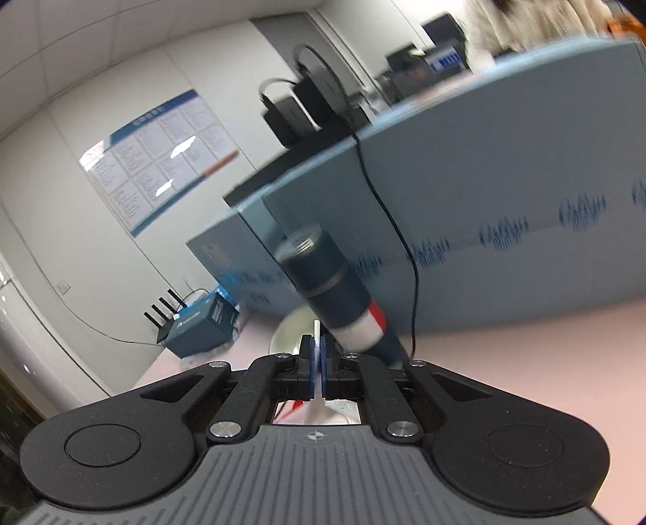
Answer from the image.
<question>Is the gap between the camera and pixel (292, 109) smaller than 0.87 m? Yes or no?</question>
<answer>Yes</answer>
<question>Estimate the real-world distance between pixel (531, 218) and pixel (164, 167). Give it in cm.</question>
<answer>The distance is about 242.0 cm.</answer>
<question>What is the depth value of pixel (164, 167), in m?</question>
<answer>Roughly 2.070 m from the viewpoint.</answer>
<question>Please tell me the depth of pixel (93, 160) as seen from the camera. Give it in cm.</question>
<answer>That's 170.7 cm.</answer>
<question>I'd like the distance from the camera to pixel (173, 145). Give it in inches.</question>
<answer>Depth: 83.4 in.</answer>
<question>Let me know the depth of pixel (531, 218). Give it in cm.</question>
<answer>22.7 cm or so.</answer>
